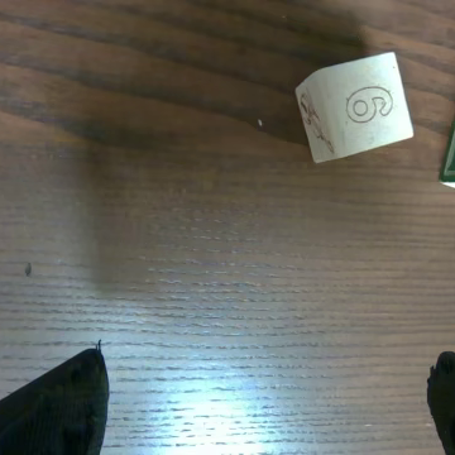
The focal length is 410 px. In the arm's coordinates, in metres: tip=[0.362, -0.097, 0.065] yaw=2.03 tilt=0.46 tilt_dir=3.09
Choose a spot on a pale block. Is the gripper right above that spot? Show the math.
Pale block: at (355, 113)
Where the gripper would land: (225, 301)
Offset right in the image ≈ 0.040 m
Offset up in the image ≈ 0.070 m
Image right, in the arm's axes = (cos(yaw), sin(yaw)) = (cos(2.03), sin(2.03)) = (-0.443, 0.896)
Image up, in the arm's axes = (-sin(yaw), cos(yaw)) = (-0.896, -0.443)
Move = offset right × image right + offset up × image up = 0.040 × (-0.443, 0.896) + 0.070 × (-0.896, -0.443) = (-0.080, 0.005) m
Goal = tip + move = (0.362, -0.097) + (-0.080, 0.005) = (0.282, -0.092) m
Length of the move = √((-0.080)² + 0.005²) = 0.080 m
Lined up (within 0.02 m)? 0.080 ≥ 0.02, so no
